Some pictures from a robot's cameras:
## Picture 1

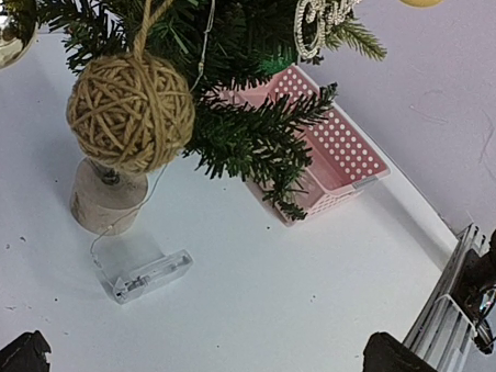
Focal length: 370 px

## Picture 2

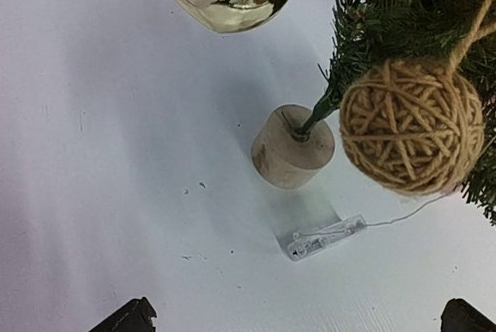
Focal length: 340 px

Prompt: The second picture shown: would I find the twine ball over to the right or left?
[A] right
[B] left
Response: A

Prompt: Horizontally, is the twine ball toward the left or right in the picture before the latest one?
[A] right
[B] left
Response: B

